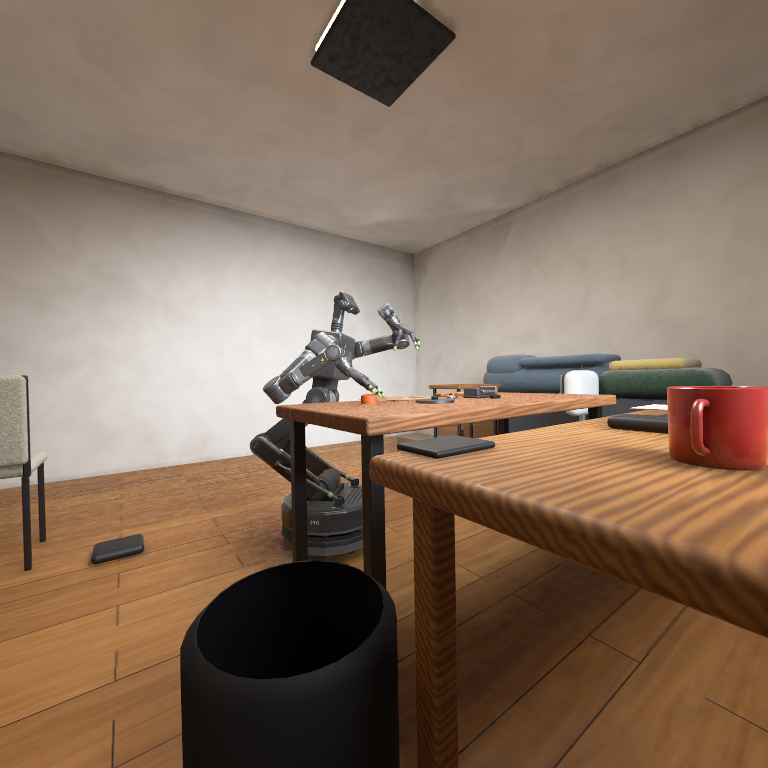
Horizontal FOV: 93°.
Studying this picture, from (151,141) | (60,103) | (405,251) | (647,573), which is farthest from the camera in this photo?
(405,251)

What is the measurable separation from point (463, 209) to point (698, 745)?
14.936ft

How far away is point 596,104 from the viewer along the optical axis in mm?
2681

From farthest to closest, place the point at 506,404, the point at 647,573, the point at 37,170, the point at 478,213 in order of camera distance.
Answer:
the point at 478,213
the point at 37,170
the point at 506,404
the point at 647,573

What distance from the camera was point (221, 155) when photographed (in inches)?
126.01

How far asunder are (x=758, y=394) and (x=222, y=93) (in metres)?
3.318

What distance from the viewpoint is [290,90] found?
249.9 cm

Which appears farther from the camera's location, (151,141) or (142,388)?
(142,388)

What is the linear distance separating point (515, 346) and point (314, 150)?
117.24 inches

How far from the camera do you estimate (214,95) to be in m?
2.530

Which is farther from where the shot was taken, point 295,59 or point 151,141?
point 151,141

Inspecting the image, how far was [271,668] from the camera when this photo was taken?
31.09 inches

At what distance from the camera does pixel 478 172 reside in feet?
11.616

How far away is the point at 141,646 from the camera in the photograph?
1204 millimetres

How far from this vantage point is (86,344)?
3421 millimetres

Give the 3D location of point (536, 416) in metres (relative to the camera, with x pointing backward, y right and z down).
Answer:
(-3.104, 1.317, 0.281)

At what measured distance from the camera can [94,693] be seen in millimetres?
1025

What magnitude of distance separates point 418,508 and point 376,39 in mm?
2652

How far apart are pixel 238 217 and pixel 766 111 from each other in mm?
4789

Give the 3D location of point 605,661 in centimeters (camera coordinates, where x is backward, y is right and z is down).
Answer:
(-110.5, 68.1, 85.3)

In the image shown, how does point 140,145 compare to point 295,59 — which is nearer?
point 295,59

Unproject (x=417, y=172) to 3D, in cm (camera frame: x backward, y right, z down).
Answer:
(-352.1, 32.8, -207.2)

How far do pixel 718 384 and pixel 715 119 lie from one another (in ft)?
7.337
